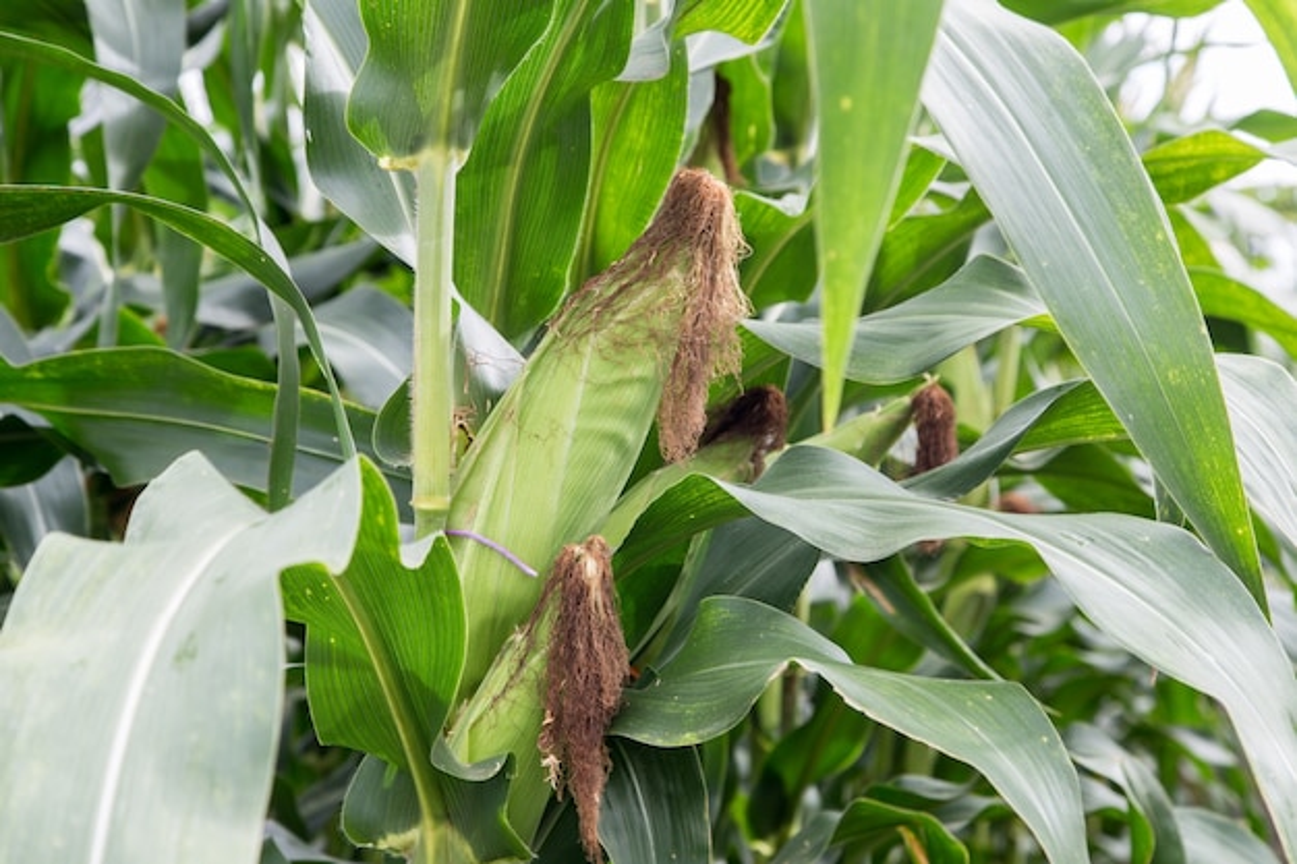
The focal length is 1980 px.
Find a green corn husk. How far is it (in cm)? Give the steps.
Location: (585, 444)
Edge pixels: (454, 749), (709, 177)
Apparent size = sqrt((709 - 454)^2 + (749 - 177)^2) = 626 px
True size: about 25.7 cm
Depth = focal length * true size / apparent size = 1980 * 25.7 / 626 = 81.3 cm
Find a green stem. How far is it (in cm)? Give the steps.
Location: (431, 340)
Edge pixels: (431, 531), (436, 150)
Apparent size = sqrt((436 - 431)^2 + (531 - 150)^2) = 381 px
True size: about 15.5 cm
Depth = focal length * true size / apparent size = 1980 * 15.5 / 381 = 80.6 cm
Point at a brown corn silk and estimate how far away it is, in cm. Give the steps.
Location: (701, 291)
Edge pixels: (676, 461), (688, 168)
Apparent size = sqrt((688 - 676)^2 + (461 - 168)^2) = 293 px
True size: about 12.0 cm
Depth = focal length * true size / apparent size = 1980 * 12.0 / 293 = 81.1 cm
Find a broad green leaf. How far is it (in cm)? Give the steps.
Location: (918, 324)
Edge pixels: (761, 338), (1034, 295)
Apparent size = sqrt((1034 - 761)^2 + (338 - 295)^2) = 276 px
True size: about 12.6 cm
Depth = focal length * true size / apparent size = 1980 * 12.6 / 276 = 90.4 cm
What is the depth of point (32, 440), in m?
1.06
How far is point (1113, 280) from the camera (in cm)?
70.1
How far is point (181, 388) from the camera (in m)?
0.97
